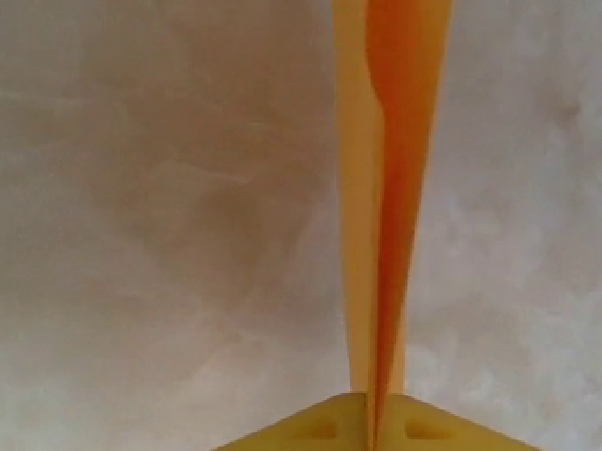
**How far does the spot at [64, 219] sit from the spot at [215, 344]? Give it in mm.**
43mm

**Estimate how far the spot at [291, 349] lies from the spot at [146, 335] in the physical scene. Give it in mm.**
35mm

**Which is nearest the camera out of the spot at [64, 219] and the spot at [264, 367]?**
The spot at [64, 219]

**I'd like to know the distance between the spot at [264, 367] and the spot at [14, 205]. Give it in mm.**
65mm

**In this picture, how far from the camera is the spot at [146, 335]? Give it in mm.**
146mm

**Need depth of the spot at [215, 351] from the camera. Give it in mm.**
155mm

**what depth is the spot at [291, 349] at
Give it in mm.**
165mm

**Is the spot at [14, 205] farther from the camera than the spot at [215, 344]?**
Nope

